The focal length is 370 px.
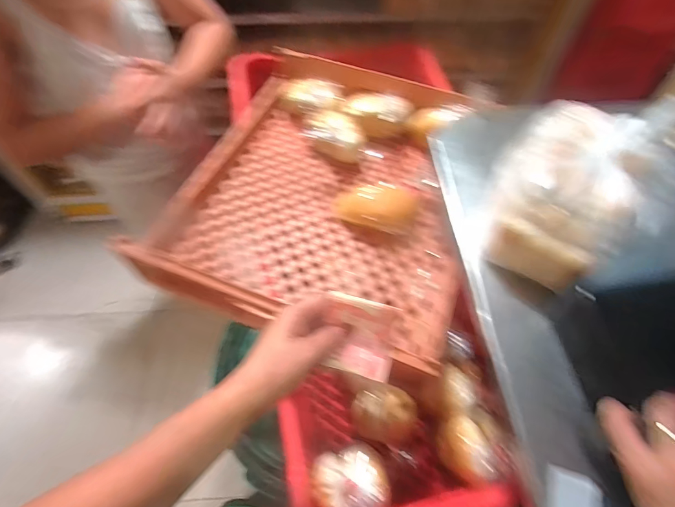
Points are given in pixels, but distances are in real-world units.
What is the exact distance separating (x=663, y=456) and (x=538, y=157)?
323 millimetres

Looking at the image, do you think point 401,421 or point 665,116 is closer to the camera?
point 665,116

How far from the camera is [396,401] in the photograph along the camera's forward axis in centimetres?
62.0

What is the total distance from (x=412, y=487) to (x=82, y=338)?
118.0cm

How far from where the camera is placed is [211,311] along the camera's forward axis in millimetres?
1282

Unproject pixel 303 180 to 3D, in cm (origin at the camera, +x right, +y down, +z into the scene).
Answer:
(-6.7, -14.5, 73.0)

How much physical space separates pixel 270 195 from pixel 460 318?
16.15 inches

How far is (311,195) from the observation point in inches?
27.96

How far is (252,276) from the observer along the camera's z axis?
0.61 metres

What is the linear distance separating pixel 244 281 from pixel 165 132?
291mm

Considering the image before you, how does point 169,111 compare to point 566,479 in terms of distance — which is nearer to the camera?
point 566,479

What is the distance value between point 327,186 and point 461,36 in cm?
69.8

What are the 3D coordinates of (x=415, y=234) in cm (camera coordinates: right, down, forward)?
(14.2, -3.4, 66.7)

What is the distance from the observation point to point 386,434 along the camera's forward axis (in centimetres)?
61.2

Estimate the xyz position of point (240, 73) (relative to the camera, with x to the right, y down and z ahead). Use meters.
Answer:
(-0.239, -0.442, 0.903)

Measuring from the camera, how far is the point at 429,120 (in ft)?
2.33

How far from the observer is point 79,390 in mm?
1196

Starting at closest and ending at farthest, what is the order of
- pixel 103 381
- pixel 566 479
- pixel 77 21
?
pixel 566 479, pixel 77 21, pixel 103 381

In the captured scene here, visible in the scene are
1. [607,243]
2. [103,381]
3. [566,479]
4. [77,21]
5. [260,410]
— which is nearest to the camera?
[260,410]

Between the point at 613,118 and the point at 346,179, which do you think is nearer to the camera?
the point at 613,118

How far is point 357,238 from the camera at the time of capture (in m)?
0.66

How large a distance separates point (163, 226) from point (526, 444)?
1.951 ft

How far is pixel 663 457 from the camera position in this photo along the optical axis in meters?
0.30
